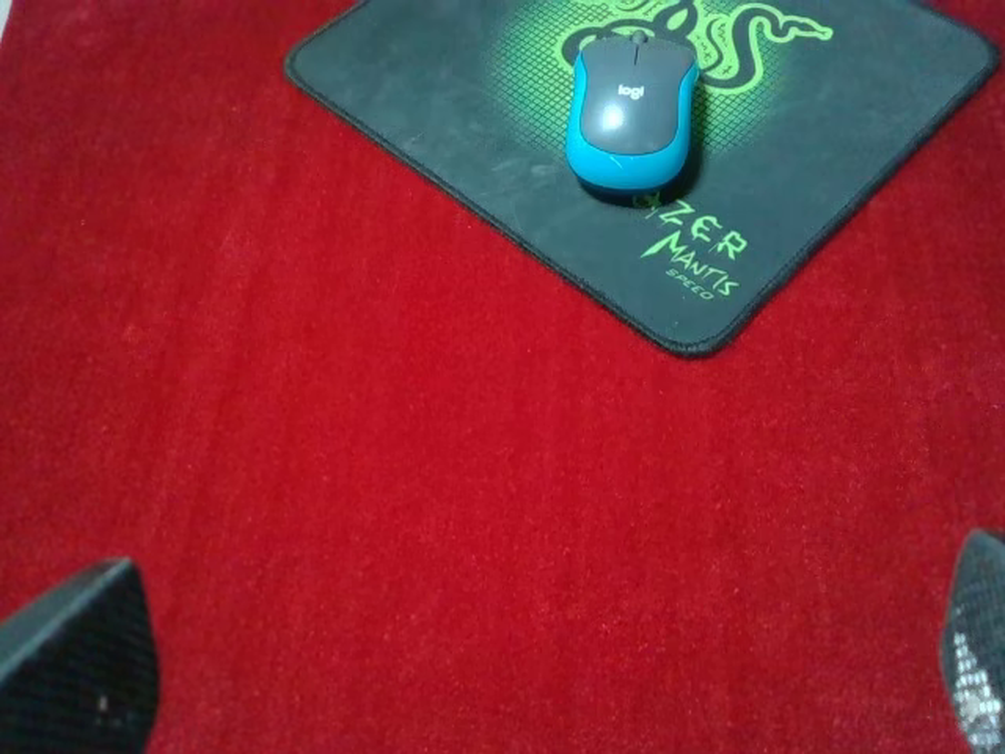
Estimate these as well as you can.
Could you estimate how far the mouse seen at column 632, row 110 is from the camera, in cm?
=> The camera is 41.7 cm from the mouse seen at column 632, row 110.
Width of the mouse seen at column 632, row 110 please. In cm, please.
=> Looks like 5.4 cm.
